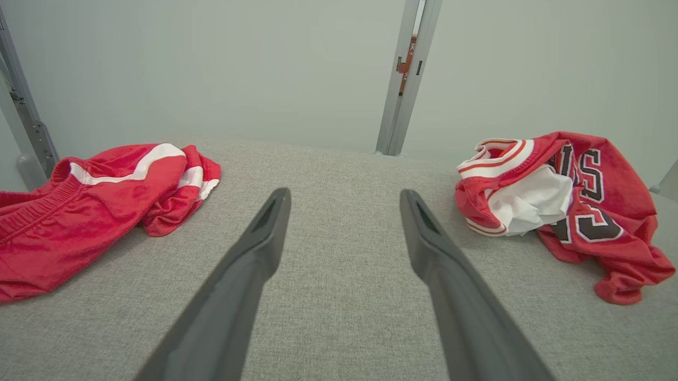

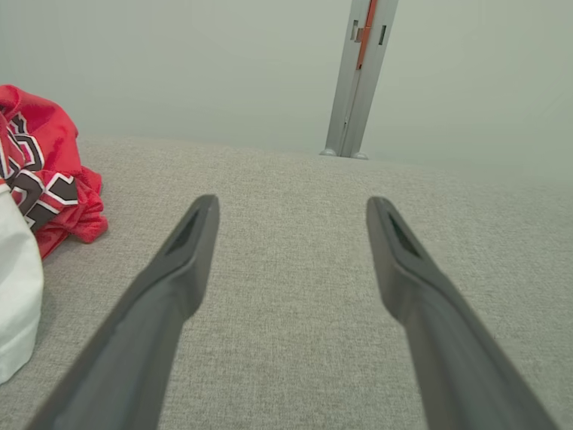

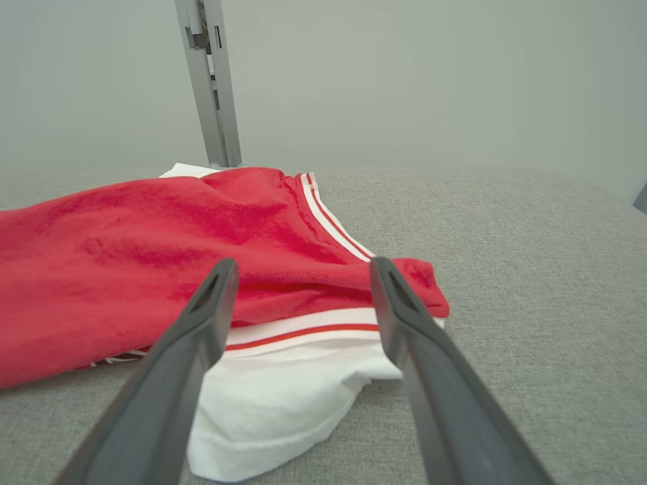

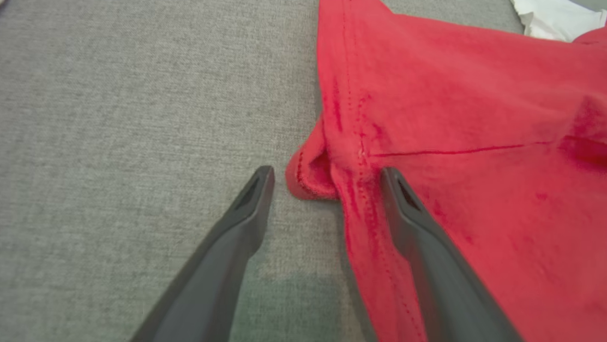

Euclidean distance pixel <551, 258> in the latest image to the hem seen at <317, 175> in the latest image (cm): 11
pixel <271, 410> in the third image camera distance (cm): 14
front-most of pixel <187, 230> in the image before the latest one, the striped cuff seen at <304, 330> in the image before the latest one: striped cuff seen at <304, 330> in the image before the latest one
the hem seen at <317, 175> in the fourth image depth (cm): 11
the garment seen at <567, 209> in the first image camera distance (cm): 27
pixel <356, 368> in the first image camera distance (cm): 18
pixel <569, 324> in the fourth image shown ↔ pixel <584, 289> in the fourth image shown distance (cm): 2
